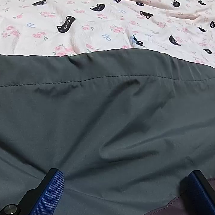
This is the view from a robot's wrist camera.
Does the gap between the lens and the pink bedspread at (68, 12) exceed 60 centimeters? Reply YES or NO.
NO
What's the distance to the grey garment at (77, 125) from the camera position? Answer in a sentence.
The grey garment at (77, 125) lies at roughly 11.2 centimeters from the camera.
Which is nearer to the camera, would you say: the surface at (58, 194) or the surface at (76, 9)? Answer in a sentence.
Between the surface at (58, 194) and the surface at (76, 9), the one that comes first in depth is the surface at (58, 194).
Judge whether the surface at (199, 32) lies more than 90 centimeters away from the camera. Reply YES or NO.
NO
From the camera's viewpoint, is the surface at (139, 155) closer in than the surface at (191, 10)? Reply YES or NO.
YES
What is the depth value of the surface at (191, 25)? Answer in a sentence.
Judging by eye, the surface at (191, 25) is 51.6 centimeters from the camera.
